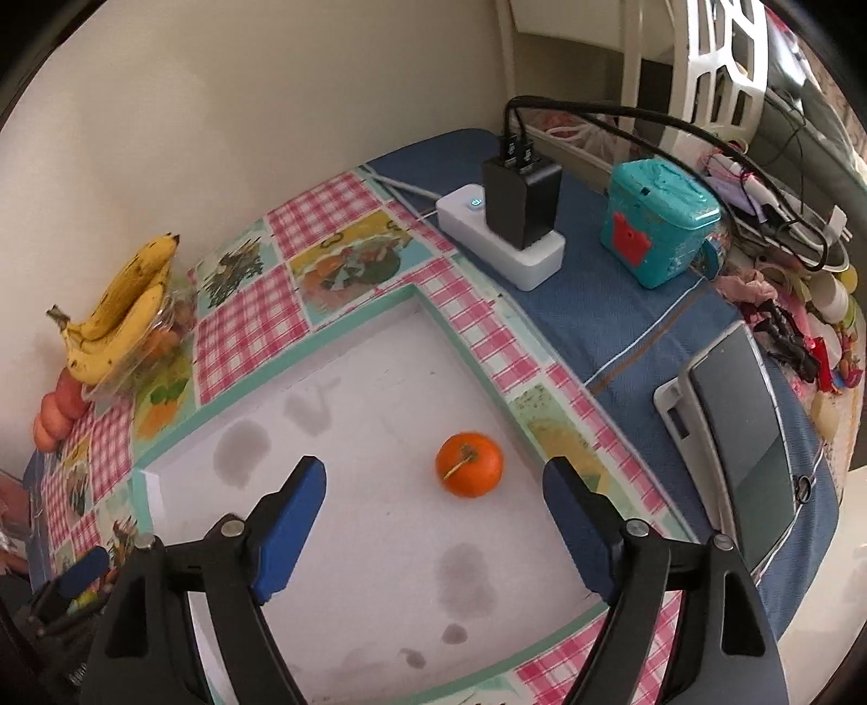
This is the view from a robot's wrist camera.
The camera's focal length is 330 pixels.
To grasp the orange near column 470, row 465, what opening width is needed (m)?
About 0.037 meters.
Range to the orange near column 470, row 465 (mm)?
About 162 millimeters.
